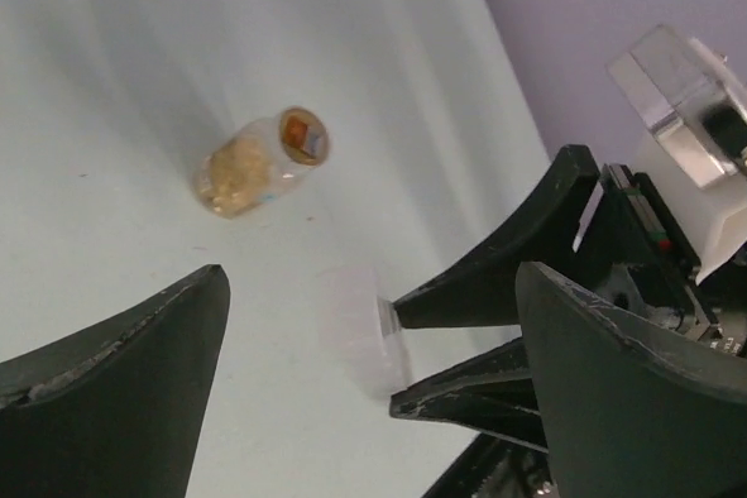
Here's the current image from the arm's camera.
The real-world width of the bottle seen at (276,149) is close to 4.7 cm.
